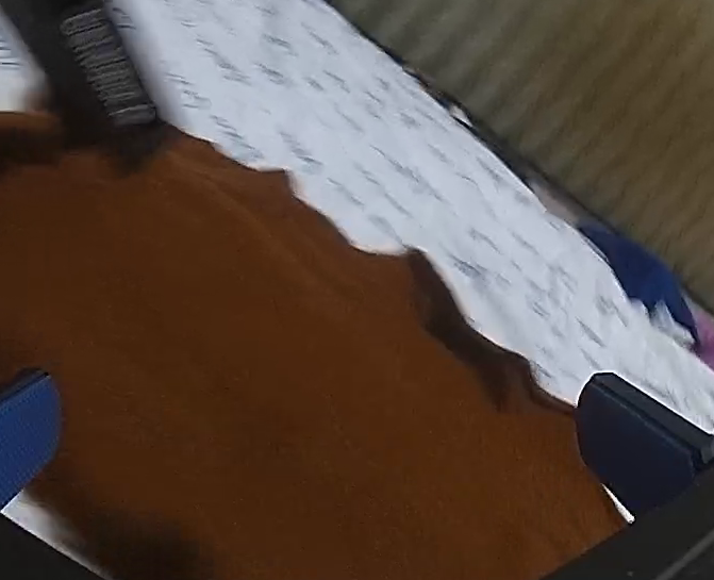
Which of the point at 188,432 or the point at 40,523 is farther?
the point at 188,432

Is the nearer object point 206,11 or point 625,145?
point 206,11

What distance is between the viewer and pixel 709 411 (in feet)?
2.528

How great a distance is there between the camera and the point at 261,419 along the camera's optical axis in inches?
11.11

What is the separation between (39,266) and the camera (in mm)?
251

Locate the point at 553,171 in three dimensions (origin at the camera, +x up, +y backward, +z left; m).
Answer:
(0.238, -1.588, -0.407)

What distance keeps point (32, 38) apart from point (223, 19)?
498 millimetres

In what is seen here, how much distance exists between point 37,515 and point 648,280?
1253 mm

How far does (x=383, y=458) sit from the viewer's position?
31.6 centimetres

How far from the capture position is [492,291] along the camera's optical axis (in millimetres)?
617

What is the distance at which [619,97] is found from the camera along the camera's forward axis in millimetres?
1521

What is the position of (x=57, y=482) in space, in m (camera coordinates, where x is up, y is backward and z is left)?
(-0.053, -0.198, 0.079)

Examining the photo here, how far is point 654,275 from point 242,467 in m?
1.199

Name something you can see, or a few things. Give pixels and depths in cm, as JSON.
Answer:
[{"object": "ribbed headboard", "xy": [601, 33], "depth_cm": 143.3}]

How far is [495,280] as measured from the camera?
25.04 inches

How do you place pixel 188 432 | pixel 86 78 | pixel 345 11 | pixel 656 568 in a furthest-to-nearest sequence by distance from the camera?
1. pixel 345 11
2. pixel 188 432
3. pixel 86 78
4. pixel 656 568

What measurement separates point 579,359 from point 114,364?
471 mm

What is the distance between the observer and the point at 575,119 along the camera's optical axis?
1.528m
